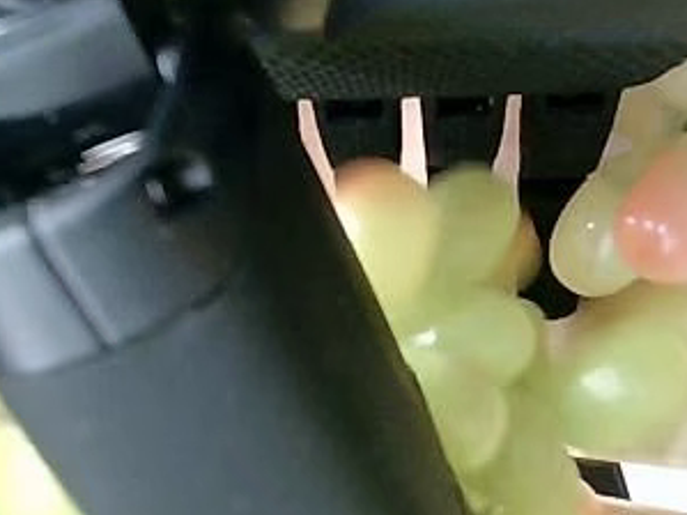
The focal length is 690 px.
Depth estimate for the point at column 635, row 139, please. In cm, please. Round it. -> Approx. 12 cm
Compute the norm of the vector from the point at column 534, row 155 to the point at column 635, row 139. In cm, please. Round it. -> Approx. 2 cm
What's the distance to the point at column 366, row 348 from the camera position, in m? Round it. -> Approx. 0.07 m
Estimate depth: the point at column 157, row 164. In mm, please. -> Approx. 52 mm
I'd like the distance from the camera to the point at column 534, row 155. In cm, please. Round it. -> Approx. 12 cm
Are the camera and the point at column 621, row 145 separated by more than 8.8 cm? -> Yes
